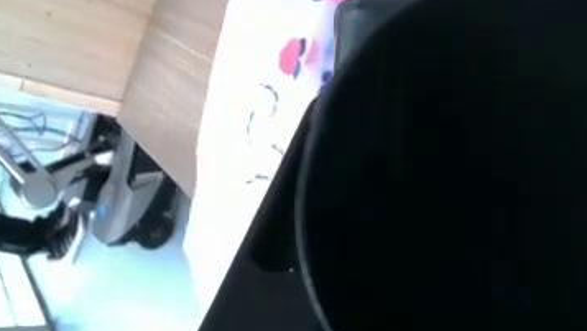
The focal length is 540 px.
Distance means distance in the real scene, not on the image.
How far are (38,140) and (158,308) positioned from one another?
96.1 cm

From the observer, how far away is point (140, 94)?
2.347 ft

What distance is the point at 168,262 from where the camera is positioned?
2093mm

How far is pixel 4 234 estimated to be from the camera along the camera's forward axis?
286.6cm

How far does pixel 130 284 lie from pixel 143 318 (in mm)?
193

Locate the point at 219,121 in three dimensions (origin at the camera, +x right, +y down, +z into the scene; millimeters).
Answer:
(-50, -32, 389)

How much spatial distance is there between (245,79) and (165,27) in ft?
1.125

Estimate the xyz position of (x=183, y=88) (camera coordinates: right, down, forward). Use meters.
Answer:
(-0.119, -0.088, 0.622)

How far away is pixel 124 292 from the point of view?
2366 mm

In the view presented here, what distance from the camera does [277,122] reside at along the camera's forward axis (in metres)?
0.400

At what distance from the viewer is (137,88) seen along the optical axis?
730 mm

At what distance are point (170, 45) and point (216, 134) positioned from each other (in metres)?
0.321

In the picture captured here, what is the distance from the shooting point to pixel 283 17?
0.394 metres

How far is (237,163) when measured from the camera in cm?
39.0

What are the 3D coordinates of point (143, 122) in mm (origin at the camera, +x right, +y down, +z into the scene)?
(-178, -54, 690)

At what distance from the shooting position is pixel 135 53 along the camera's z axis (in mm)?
757
